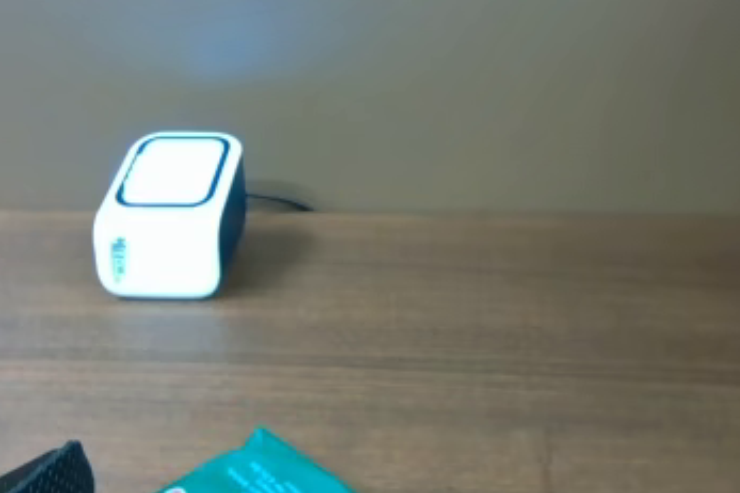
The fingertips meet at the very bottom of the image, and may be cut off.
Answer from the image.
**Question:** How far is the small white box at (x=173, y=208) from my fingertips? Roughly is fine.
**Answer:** about 44 cm

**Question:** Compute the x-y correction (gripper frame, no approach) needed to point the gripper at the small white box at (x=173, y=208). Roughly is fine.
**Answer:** 18 cm to the left, 12 cm down

